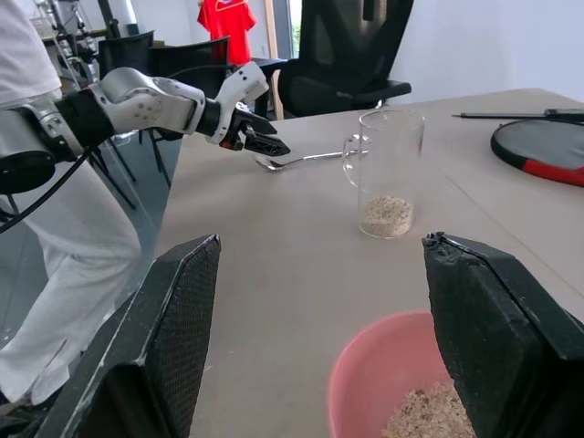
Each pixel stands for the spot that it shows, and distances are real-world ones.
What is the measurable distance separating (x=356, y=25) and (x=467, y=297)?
121.0cm

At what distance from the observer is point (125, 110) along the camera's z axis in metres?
0.38

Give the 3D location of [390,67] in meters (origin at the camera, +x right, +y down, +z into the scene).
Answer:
(0.300, -0.442, 1.044)

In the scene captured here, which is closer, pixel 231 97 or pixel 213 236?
pixel 213 236

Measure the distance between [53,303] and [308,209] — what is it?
29.58 inches

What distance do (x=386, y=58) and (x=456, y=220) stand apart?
0.80 metres

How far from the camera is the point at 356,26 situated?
1.10 meters

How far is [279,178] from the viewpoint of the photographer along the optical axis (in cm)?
50.3

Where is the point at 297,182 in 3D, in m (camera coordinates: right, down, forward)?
(0.014, -0.048, 0.488)

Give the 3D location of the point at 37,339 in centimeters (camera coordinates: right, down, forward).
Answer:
(-61.3, 29.8, 86.8)

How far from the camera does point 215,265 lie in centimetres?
9.9

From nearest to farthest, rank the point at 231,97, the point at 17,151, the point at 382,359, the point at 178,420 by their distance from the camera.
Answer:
the point at 178,420, the point at 382,359, the point at 17,151, the point at 231,97

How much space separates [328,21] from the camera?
3.805ft

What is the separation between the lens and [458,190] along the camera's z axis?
45.5cm

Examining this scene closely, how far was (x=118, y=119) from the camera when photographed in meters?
0.38

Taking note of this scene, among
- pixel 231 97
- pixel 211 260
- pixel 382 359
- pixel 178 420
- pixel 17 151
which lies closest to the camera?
pixel 178 420

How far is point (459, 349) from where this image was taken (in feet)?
0.26

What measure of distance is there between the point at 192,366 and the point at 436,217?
383mm

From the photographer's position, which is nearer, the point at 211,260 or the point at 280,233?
the point at 211,260

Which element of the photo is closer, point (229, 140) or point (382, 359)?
point (382, 359)

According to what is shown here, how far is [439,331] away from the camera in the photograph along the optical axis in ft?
0.30

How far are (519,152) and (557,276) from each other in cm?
24.1

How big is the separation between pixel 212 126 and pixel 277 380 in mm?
327
